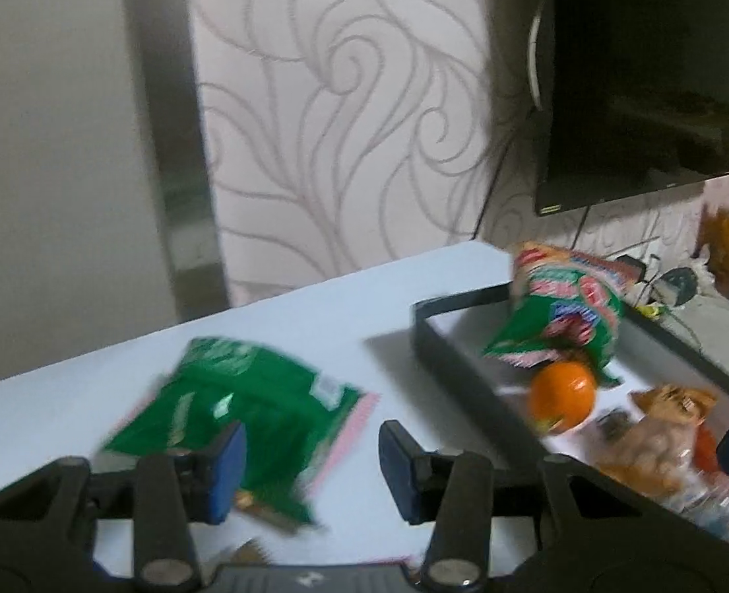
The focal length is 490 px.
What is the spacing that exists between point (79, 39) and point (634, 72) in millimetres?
797

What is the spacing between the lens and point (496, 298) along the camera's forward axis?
1.269ft

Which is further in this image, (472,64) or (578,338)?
(472,64)

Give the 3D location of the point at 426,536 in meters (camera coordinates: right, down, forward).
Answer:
(0.035, 0.124, 0.232)

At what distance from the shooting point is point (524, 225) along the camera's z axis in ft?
2.59

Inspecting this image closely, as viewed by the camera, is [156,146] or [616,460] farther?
[156,146]

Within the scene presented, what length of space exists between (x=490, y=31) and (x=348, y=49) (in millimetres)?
230

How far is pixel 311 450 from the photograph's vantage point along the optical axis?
23.5cm

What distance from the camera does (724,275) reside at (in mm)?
1242

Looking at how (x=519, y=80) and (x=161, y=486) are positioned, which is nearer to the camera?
(x=161, y=486)

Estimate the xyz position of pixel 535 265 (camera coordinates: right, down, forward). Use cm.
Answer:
(12.5, -2.3, 34.2)

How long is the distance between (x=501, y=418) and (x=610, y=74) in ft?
2.09

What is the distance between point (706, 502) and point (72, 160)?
53.7 centimetres

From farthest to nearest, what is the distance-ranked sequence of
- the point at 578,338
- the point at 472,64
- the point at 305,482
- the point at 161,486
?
the point at 472,64
the point at 578,338
the point at 305,482
the point at 161,486

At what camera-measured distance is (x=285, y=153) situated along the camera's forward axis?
21.06 inches

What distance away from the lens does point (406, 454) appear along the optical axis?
0.11 metres

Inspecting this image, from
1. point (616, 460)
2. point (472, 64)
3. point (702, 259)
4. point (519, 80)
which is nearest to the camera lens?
point (616, 460)

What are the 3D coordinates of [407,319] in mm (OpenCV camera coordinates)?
(37, 20, 422)

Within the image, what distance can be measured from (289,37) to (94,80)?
219 mm

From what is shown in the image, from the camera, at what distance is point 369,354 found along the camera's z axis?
14.85 inches

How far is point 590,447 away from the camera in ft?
0.91

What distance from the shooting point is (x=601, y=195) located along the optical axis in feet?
2.44

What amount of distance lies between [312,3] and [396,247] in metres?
0.34
